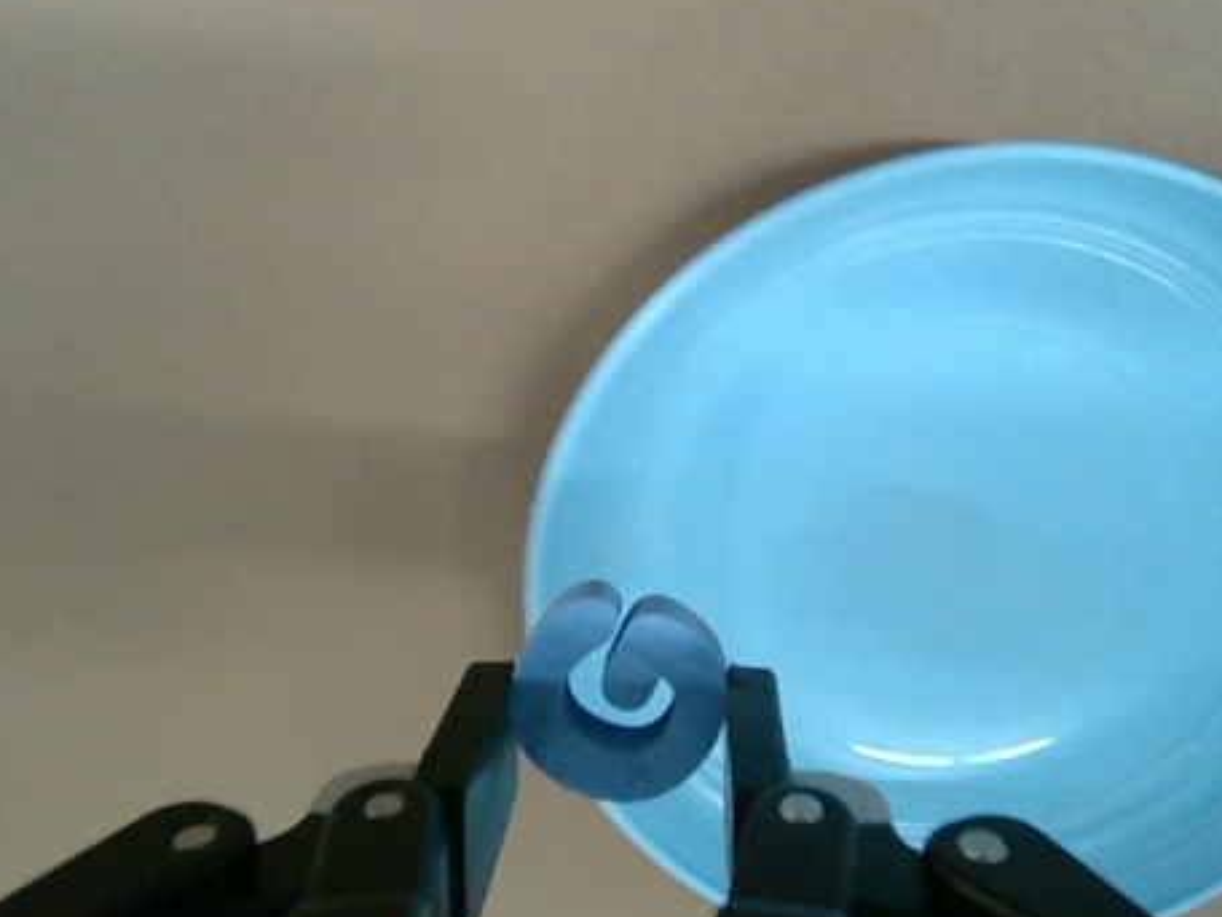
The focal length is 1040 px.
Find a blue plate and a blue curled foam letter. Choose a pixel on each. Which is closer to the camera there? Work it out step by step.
Blue plate: pixel (1025, 446), depth ≈ 23.4 cm
Blue curled foam letter: pixel (596, 754), depth ≈ 14.8 cm
Comparison: 14.8 < 23.4
Closer: blue curled foam letter
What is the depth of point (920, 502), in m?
0.239
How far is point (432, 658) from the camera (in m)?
0.258
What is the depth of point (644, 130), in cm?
21.8
